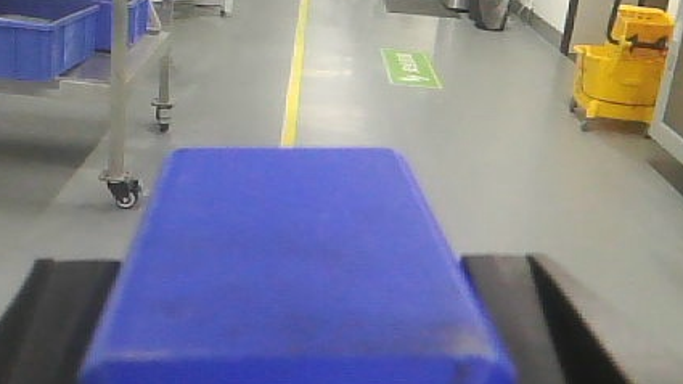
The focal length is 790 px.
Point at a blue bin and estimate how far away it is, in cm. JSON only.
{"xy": [296, 349], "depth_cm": 8.0}
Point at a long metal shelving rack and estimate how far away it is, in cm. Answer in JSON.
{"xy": [103, 76], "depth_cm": 236.2}
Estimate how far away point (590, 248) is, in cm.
241.0
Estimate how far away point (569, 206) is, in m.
2.689
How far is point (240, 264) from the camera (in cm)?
9.5
